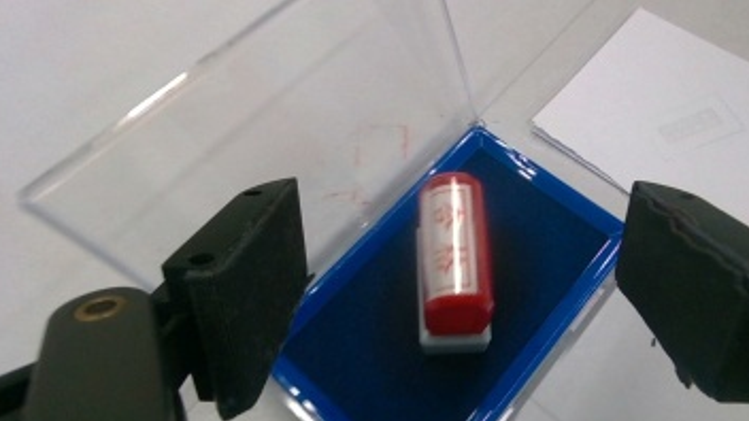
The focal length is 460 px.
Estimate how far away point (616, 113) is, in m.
0.222
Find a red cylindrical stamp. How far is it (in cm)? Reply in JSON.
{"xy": [452, 300], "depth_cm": 13.4}
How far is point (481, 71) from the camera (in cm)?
23.7
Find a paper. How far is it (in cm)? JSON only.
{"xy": [671, 115], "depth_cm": 22.1}
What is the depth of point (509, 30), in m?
0.248
